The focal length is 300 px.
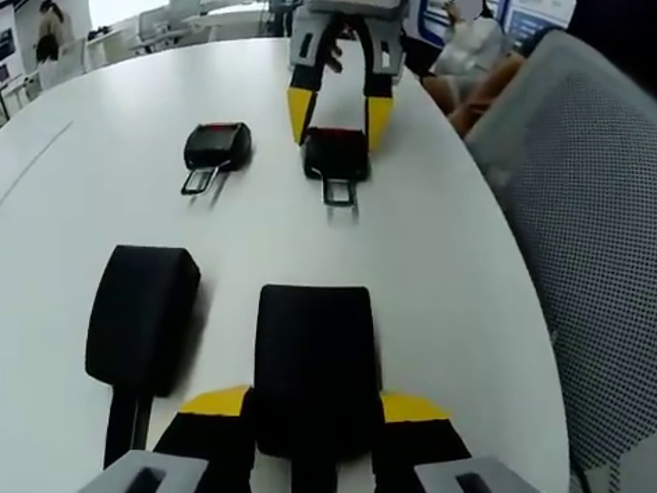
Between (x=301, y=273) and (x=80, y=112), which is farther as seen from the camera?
(x=80, y=112)

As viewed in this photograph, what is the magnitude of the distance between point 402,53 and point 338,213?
0.156 meters

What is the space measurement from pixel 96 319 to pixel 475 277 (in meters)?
0.229

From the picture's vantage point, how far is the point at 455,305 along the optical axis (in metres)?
0.168

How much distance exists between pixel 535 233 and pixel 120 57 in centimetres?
358.4

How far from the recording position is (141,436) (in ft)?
0.334

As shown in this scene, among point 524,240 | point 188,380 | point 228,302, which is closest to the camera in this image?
point 188,380

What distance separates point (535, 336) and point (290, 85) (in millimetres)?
268

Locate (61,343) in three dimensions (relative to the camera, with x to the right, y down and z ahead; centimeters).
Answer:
(-17.1, 6.3, 12.4)

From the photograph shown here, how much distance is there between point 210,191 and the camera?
0.215 m

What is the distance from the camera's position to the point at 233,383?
0.430ft

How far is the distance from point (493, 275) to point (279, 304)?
0.152 meters

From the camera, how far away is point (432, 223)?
210 millimetres

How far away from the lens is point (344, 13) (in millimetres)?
201

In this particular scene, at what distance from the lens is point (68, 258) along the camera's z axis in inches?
6.45

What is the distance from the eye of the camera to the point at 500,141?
251 millimetres

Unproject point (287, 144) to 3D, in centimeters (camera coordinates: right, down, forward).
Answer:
(-3.7, -9.5, 26.1)

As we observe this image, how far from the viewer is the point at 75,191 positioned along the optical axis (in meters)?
0.211

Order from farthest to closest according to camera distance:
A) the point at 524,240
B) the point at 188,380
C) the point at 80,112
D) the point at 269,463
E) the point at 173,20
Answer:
the point at 173,20
the point at 80,112
the point at 524,240
the point at 188,380
the point at 269,463

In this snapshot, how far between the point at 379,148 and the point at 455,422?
0.234m

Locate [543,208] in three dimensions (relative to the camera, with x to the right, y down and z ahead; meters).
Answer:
(0.183, -0.032, 0.200)

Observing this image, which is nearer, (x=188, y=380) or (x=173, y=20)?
(x=188, y=380)

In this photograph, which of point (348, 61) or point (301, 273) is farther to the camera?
point (348, 61)
